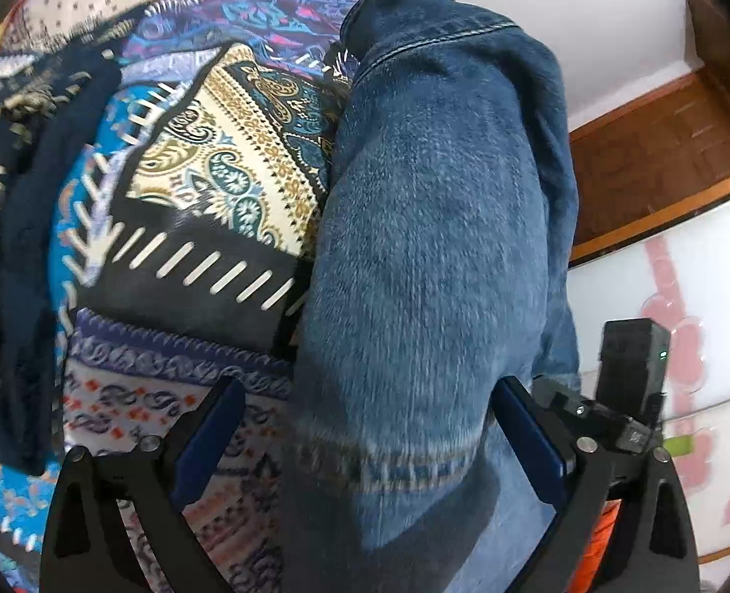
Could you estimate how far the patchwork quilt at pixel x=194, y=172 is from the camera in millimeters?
93mm
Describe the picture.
A black two-jawed gripper is at a piece of blue denim clothing, with a multicolored patterned cloth on the left and a white surface with pink designs on the right.
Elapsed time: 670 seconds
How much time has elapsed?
670 seconds
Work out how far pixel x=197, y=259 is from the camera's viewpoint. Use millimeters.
91mm
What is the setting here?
It is an indoor space with a colorful patterned cloth spread out below the gripper.
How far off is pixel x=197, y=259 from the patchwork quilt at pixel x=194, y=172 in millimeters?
34mm
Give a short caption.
Gripper at blue denim clothing
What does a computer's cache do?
It keeps frequently used data close at hand so it can be accessed faster.
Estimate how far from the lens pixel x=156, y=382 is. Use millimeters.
85mm
